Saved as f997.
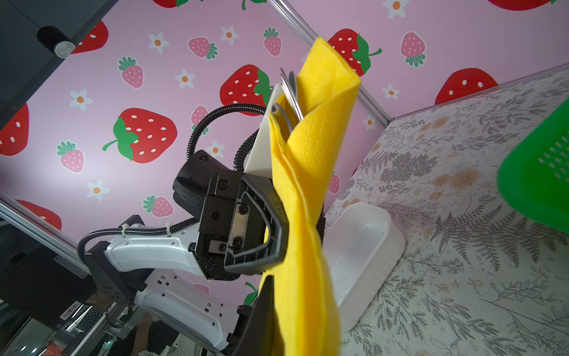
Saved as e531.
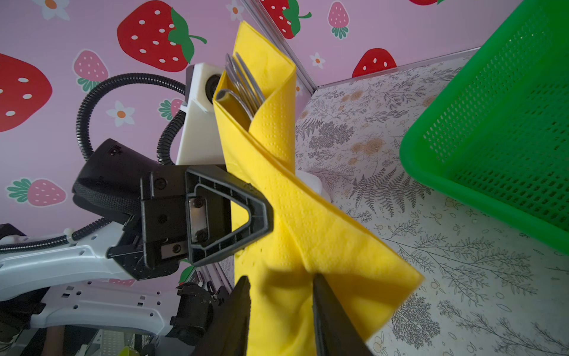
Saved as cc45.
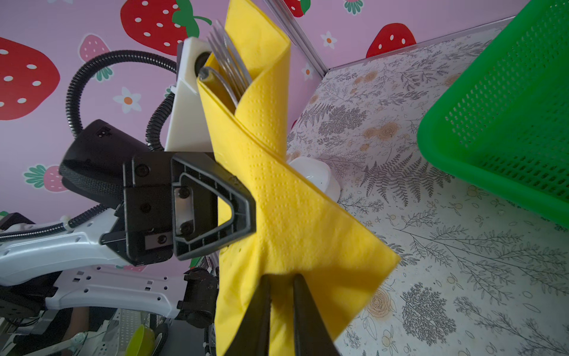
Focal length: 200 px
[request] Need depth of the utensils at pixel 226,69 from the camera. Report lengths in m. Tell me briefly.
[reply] That's 0.098m.
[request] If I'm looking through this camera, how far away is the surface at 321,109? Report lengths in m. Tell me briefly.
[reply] Around 0.674m.
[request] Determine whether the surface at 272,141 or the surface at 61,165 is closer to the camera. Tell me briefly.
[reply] I'd say the surface at 272,141.
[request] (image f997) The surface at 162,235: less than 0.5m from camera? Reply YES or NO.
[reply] YES
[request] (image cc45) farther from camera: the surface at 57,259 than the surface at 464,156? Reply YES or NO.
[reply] NO
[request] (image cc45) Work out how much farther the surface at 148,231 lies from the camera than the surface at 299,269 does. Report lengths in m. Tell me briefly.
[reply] The gap is 0.047m.
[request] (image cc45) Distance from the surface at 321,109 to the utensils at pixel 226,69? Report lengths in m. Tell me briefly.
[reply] Close to 0.618m.
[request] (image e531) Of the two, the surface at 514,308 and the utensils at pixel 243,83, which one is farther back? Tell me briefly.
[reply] I'd go with the surface at 514,308.
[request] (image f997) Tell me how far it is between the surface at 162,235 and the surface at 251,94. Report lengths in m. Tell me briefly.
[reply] They're about 0.553m apart.
